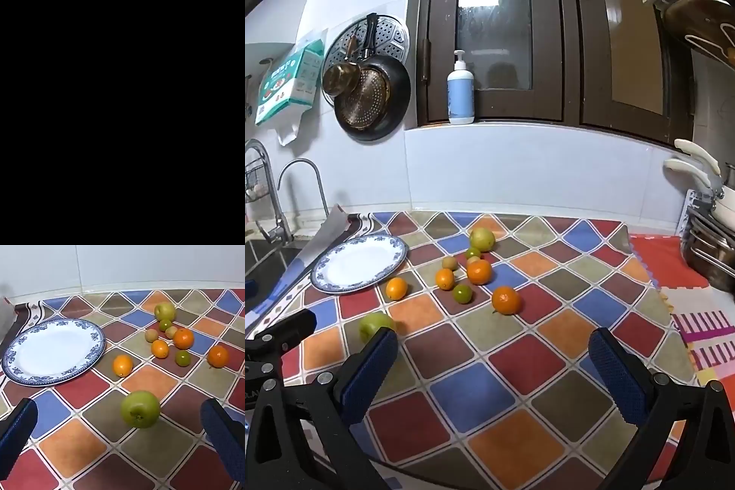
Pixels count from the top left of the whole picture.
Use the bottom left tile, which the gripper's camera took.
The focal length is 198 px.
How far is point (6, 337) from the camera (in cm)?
45.0
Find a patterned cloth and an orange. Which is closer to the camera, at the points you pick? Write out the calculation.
Patterned cloth: at (89, 472), depth ≈ 19.4 cm
Orange: at (123, 366), depth ≈ 30.9 cm
Comparison: 19.4 < 30.9
Answer: patterned cloth
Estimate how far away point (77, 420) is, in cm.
25.7
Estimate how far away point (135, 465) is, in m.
0.20
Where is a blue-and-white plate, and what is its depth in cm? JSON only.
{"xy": [18, 373], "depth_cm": 32.7}
